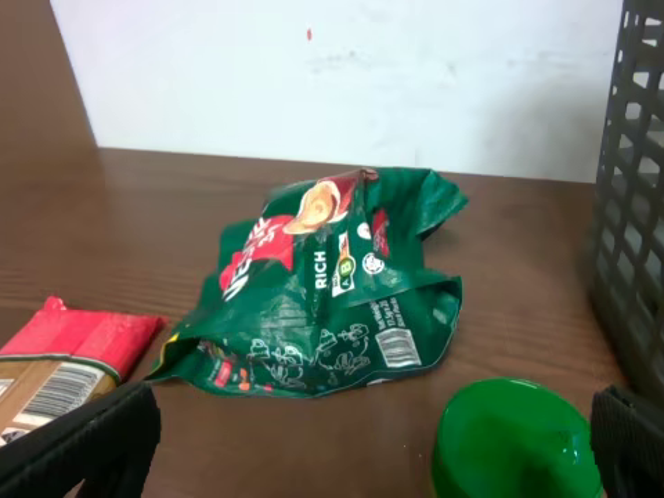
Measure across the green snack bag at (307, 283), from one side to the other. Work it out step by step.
Physical size ≈ 16.2 cm
Edges: (307, 181), (307, 396)
Size in pixels = 396 - 181 = 215 px
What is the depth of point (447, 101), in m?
0.56
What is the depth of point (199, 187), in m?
0.58
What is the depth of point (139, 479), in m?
0.09
